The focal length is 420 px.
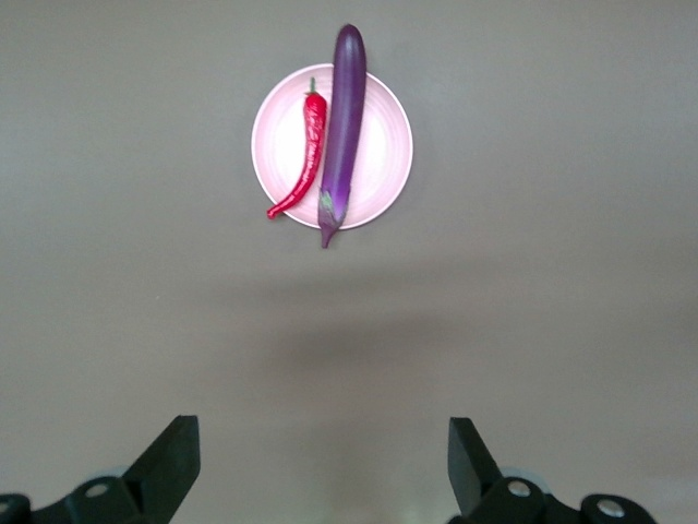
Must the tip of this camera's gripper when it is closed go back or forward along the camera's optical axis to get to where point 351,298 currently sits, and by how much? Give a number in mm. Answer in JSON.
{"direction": "forward", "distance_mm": 416}

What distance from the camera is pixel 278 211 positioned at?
1.741ft

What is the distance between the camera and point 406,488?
2.093 ft

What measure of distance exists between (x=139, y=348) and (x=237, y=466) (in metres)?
0.228

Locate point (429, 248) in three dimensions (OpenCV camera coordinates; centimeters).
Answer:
(10.3, -2.5, 56.7)

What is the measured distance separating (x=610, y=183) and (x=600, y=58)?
156 millimetres

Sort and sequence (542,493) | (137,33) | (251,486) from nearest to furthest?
1. (542,493)
2. (137,33)
3. (251,486)

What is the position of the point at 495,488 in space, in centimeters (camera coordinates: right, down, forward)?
(3.7, 5.7, 10.7)

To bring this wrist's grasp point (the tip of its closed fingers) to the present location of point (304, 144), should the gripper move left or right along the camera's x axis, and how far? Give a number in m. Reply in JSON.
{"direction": "left", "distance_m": 0.050}

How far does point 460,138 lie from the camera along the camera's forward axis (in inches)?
21.25

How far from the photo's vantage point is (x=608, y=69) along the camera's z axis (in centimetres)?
52.2

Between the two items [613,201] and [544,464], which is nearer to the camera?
[613,201]

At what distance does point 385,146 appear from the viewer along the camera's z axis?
1.748 ft

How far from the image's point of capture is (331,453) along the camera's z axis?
627 millimetres

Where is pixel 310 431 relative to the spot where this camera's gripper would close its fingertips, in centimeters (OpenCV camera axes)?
(-5.2, 18.0, 45.6)

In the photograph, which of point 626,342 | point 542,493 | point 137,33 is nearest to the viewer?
point 542,493

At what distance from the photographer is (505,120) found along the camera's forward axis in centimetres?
53.5

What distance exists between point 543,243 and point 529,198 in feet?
0.214

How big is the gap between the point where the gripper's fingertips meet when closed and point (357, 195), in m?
0.412

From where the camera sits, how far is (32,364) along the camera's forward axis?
60.1 centimetres

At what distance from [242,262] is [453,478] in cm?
47.3

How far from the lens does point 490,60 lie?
521 mm

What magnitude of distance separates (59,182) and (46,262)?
4.38 inches

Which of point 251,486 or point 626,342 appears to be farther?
point 251,486

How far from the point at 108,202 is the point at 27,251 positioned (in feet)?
0.443

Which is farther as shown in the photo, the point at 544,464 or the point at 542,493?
the point at 544,464

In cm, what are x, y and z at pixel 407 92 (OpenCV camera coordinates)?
(6.9, -21.9, 53.0)
